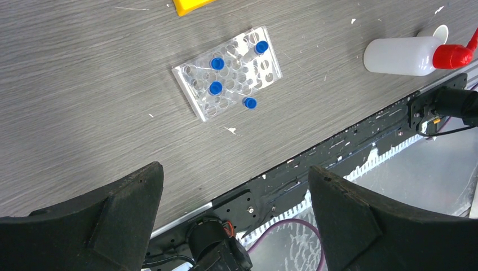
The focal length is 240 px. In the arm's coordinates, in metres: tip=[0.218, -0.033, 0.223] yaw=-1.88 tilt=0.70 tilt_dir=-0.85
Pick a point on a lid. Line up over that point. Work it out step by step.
Lid: pixel (454, 55)
Where the gripper would land: (176, 109)
Error right in the image ~ 0.358 m
Error up in the image ~ 0.071 m
Image right, in the arm's axes = (cos(yaw), sin(yaw)) = (cos(-1.88), sin(-1.88)) = (-0.304, -0.953)
Image up, in the arm's axes = (-sin(yaw), cos(yaw)) = (0.953, -0.304)
Move = error right * image right + error up * image up = 0.358 * (-0.304, -0.953) + 0.071 * (0.953, -0.304) = (-0.041, -0.363) m
Target = tip + move = (0.218, -0.033) + (-0.041, -0.363) = (0.177, -0.396) m
Length of the move = sqrt((-0.041)**2 + (-0.363)**2) = 0.365 m
Lined up before moving (within 0.02 m)? 0.365 >= 0.02, so no
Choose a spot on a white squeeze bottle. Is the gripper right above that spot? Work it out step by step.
White squeeze bottle: pixel (401, 56)
Where the gripper would land: (176, 109)
Error right in the image ~ 0.344 m
Error up in the image ~ 0.072 m
Image right, in the arm's axes = (cos(yaw), sin(yaw)) = (cos(-1.88), sin(-1.88)) = (-0.304, -0.953)
Image up, in the arm's axes = (-sin(yaw), cos(yaw)) = (0.953, -0.304)
Move = error right * image right + error up * image up = 0.344 * (-0.304, -0.953) + 0.072 * (0.953, -0.304) = (-0.036, -0.350) m
Target = tip + move = (0.218, -0.033) + (-0.036, -0.350) = (0.182, -0.383) m
Length of the move = sqrt((-0.036)**2 + (-0.350)**2) = 0.352 m
Lined up (within 0.02 m)? 0.352 >= 0.02, so no
